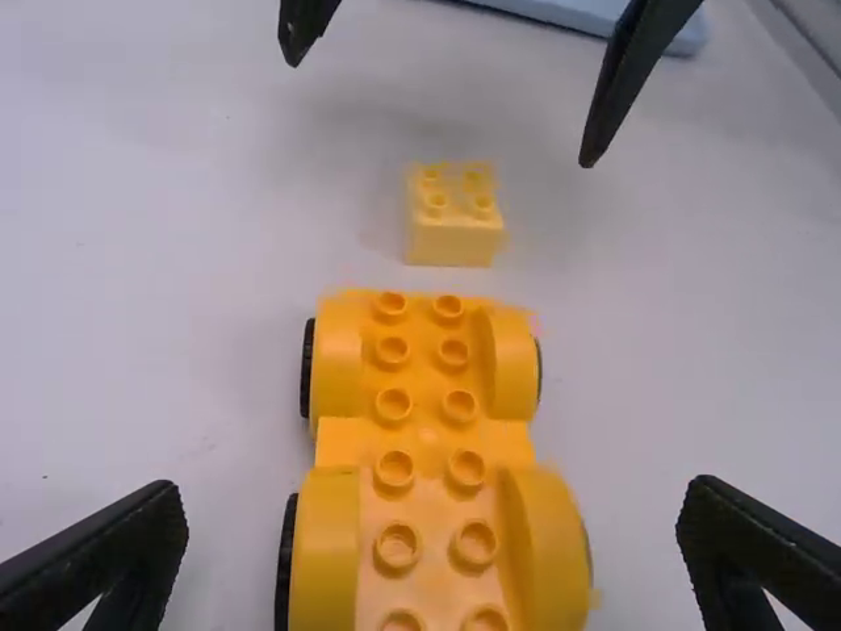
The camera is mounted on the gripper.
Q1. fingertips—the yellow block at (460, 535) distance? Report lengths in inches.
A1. Distance from the claw tips to the yellow block at (460, 535) is estimated at 0.5 inches.

